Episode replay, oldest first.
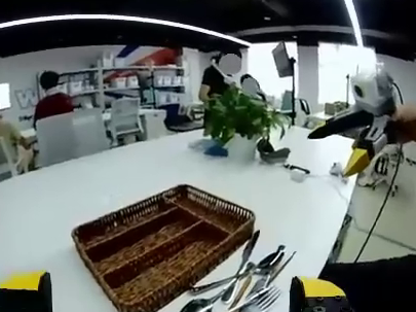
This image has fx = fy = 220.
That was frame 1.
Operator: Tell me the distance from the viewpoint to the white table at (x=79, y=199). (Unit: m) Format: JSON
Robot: {"value_m": 0.610}
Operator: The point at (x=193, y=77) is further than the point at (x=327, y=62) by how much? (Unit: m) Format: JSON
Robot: {"value_m": 1.797}
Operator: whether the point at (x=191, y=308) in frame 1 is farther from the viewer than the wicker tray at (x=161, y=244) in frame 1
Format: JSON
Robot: {"value": false}
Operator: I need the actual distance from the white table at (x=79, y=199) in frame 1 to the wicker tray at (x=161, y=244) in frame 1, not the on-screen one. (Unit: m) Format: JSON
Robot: {"value_m": 0.407}
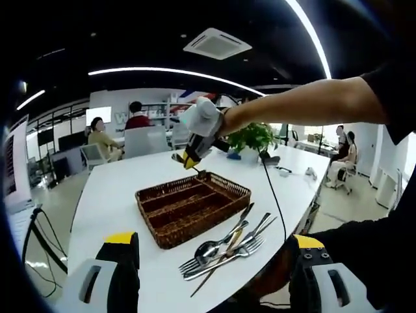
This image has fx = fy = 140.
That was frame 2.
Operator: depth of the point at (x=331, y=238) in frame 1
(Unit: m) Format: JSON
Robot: {"value_m": 0.453}
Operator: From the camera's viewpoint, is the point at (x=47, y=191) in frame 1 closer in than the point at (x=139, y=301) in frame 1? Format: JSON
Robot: {"value": false}
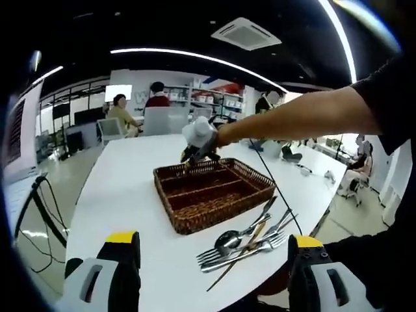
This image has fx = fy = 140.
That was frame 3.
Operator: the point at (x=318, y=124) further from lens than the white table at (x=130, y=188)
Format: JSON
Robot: {"value": false}
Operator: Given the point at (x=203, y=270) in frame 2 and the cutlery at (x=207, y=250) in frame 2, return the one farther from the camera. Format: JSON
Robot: {"value": "cutlery at (x=207, y=250) in frame 2"}
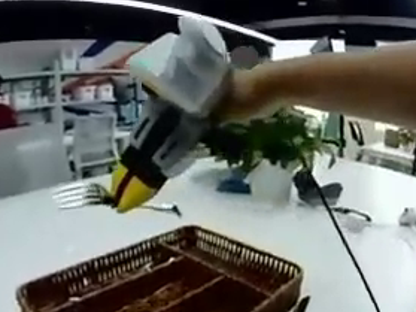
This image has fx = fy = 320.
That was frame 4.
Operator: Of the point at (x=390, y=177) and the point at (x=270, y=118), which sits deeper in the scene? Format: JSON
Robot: {"value": "point at (x=390, y=177)"}
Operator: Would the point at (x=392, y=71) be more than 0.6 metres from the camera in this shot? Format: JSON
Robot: {"value": false}
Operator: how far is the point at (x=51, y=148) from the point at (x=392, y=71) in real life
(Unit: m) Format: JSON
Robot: {"value_m": 1.239}
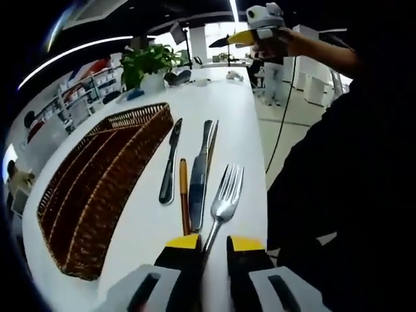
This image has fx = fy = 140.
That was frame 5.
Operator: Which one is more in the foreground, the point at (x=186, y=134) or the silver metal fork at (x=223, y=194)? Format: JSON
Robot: {"value": "silver metal fork at (x=223, y=194)"}
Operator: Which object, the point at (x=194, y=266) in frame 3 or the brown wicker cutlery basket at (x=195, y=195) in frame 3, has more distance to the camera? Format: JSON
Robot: {"value": "brown wicker cutlery basket at (x=195, y=195) in frame 3"}
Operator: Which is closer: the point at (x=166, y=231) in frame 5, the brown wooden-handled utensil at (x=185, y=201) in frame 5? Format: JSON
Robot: {"value": "point at (x=166, y=231) in frame 5"}
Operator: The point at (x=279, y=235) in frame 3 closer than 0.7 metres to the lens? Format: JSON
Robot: {"value": true}
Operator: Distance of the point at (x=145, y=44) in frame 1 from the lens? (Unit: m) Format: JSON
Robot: {"value_m": 4.962}
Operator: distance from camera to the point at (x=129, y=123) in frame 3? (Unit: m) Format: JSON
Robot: {"value_m": 1.783}
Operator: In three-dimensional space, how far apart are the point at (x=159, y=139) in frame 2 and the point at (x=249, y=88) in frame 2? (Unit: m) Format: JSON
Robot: {"value_m": 4.731}
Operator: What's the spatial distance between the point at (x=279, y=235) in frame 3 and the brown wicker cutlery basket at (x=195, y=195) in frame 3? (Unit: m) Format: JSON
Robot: {"value_m": 0.237}
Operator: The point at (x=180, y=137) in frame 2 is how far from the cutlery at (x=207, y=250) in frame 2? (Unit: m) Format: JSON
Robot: {"value_m": 2.983}
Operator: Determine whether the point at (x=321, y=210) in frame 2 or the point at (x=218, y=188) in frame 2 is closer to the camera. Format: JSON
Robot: {"value": "point at (x=218, y=188) in frame 2"}
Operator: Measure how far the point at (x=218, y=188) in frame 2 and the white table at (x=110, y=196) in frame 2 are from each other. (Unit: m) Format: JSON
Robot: {"value_m": 0.479}
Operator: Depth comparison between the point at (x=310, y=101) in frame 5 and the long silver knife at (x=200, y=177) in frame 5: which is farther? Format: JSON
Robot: {"value": "point at (x=310, y=101) in frame 5"}
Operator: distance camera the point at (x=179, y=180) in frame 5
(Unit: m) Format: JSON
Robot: {"value_m": 0.178}
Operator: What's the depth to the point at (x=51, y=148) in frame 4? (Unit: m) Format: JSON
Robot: {"value_m": 1.191}
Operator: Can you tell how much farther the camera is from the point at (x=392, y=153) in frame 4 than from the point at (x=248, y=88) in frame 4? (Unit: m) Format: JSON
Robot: {"value_m": 2.667}
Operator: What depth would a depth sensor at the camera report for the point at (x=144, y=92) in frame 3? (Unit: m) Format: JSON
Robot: {"value_m": 3.925}
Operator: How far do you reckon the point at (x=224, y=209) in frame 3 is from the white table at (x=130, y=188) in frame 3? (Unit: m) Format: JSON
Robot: {"value_m": 0.308}
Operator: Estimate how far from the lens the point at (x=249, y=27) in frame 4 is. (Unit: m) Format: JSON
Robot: {"value_m": 4.899}
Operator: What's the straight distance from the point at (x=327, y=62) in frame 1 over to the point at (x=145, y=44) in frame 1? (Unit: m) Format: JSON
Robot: {"value_m": 4.518}
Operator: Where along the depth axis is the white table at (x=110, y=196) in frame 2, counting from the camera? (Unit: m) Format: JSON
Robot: {"value_m": 0.459}
